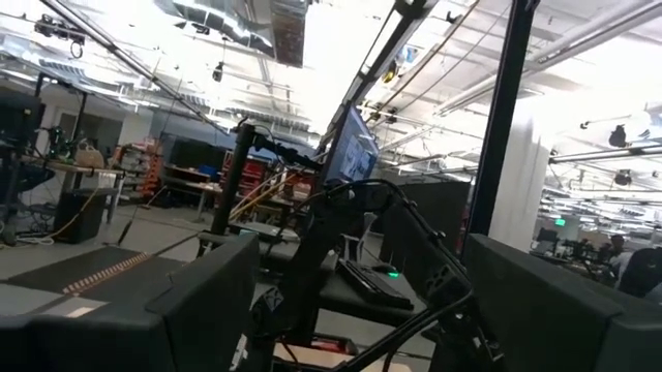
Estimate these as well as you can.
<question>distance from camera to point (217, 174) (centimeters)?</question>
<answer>Roughly 539.1 cm from the viewpoint.</answer>
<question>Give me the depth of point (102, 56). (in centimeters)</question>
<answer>I'd estimate 460.7 cm.</answer>
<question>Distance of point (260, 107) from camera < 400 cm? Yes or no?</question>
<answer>no</answer>
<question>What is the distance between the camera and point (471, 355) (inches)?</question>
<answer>Point (471, 355) sits about 14.4 in away.</answer>
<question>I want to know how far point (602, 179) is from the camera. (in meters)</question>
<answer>I'd estimate 4.710 m.</answer>
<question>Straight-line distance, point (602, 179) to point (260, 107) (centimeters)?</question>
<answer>The distance is about 512.6 cm.</answer>
